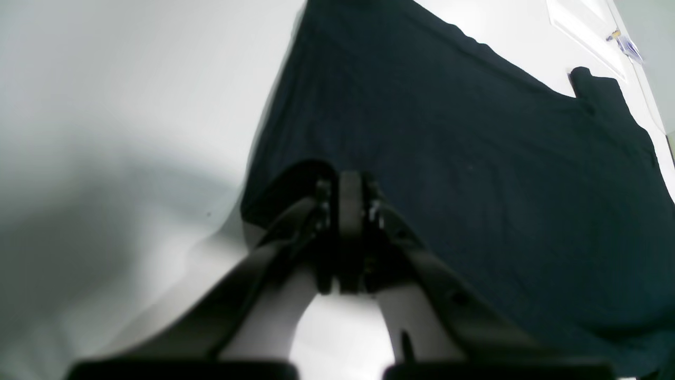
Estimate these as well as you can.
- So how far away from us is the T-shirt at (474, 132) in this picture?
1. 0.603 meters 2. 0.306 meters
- 2. 0.306 meters
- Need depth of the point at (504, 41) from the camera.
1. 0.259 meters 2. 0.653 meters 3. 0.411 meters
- 3. 0.411 meters
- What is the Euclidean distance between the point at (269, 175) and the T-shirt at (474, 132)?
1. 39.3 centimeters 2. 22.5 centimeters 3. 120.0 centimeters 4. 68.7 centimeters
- 2. 22.5 centimeters
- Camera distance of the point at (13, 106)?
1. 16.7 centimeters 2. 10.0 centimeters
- 1. 16.7 centimeters
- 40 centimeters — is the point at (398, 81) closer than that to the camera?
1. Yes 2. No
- 1. Yes
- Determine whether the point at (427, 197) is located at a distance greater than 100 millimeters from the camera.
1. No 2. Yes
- 2. Yes
